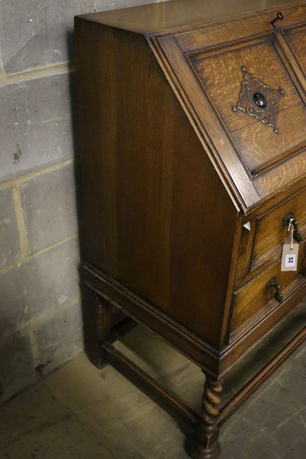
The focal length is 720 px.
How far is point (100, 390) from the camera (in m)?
1.995
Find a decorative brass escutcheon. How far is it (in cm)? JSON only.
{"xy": [258, 100], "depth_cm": 154.3}
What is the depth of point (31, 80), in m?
1.614
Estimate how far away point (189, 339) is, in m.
1.655
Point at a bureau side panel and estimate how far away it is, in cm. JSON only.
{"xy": [151, 184], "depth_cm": 156.9}
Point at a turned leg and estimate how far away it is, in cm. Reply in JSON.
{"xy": [96, 326], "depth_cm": 198.9}
